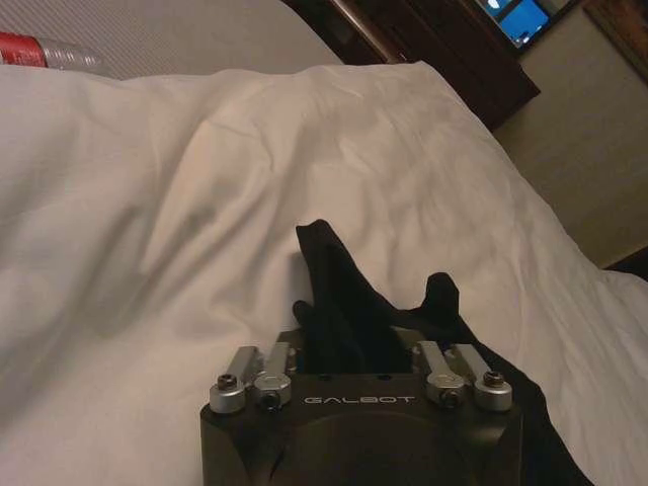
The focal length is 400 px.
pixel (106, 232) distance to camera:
17 cm
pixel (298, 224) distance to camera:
29 cm
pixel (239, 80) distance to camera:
42 cm
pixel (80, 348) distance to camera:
15 cm
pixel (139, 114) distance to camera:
22 cm
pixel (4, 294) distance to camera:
13 cm
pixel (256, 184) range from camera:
26 cm
